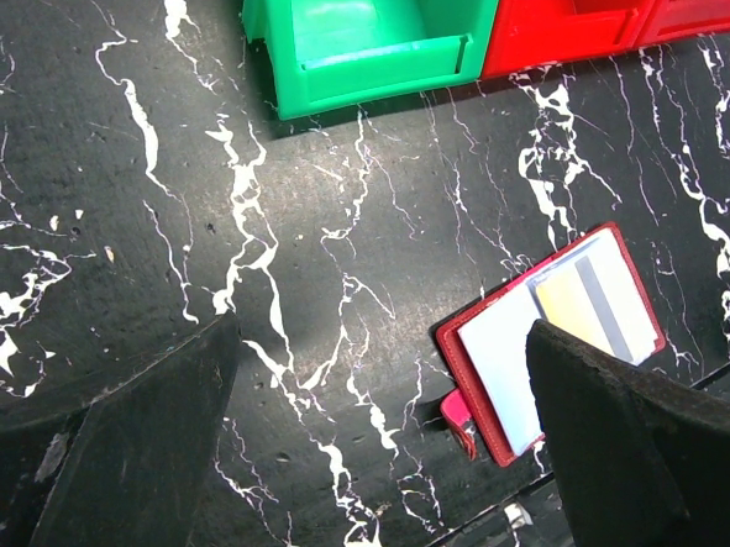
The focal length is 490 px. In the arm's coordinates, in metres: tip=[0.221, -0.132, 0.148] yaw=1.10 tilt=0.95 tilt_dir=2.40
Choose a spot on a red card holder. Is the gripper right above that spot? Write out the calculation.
Red card holder: at (448, 340)
Going straight down, the gripper lands at: (300, 305)
Error right in the image ≈ 0.090 m
Error up in the image ≈ -0.022 m
Image right, in the arm's axes = (cos(yaw), sin(yaw)) = (cos(1.10), sin(1.10)) = (0.454, 0.891)
Image up, in the arm's axes = (-sin(yaw), cos(yaw)) = (-0.891, 0.454)
Move = error right × image right + error up × image up = 0.090 × (0.454, 0.891) + (-0.022) × (-0.891, 0.454) = (0.060, 0.070) m
Target = tip + move = (0.221, -0.132) + (0.060, 0.070) = (0.281, -0.062) m
Length of the move = √(0.060² + 0.070²) = 0.092 m
Lined up (within 0.02 m)? 0.092 ≥ 0.02, so no
